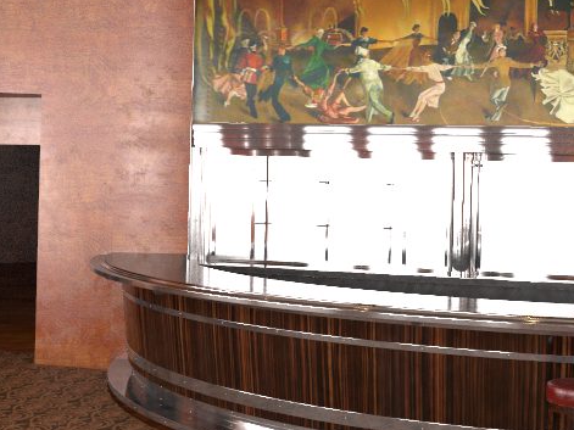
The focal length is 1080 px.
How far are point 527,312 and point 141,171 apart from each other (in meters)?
4.60

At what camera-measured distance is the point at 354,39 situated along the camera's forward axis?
9.24m

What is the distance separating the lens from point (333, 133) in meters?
9.28

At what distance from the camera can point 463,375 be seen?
6.12 metres

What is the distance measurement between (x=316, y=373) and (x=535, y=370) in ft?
4.38

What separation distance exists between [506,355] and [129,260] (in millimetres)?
3800

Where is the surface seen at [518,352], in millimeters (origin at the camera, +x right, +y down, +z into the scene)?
(1283, 762, 5997)

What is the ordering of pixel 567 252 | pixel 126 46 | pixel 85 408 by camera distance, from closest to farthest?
1. pixel 85 408
2. pixel 567 252
3. pixel 126 46

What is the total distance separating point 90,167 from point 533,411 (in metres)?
5.05

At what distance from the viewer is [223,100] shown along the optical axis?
9.61 m

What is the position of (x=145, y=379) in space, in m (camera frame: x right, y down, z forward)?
(-1.07, 1.25, 8.27)

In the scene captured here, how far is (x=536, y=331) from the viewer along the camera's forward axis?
19.5 ft

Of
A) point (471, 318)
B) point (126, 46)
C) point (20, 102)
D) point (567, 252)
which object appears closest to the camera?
point (471, 318)

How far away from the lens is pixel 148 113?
31.6 feet

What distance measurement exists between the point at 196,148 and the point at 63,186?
1.25 metres

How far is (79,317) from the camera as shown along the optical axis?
385 inches

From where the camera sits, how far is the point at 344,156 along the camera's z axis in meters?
9.50

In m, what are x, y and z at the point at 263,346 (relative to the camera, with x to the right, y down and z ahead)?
(-0.14, 0.82, 6.81)

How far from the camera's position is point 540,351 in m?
5.96

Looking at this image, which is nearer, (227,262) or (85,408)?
(85,408)

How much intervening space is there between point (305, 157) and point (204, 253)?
130 centimetres

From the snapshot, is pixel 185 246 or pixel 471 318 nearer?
pixel 471 318

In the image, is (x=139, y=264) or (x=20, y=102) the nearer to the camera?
(x=139, y=264)
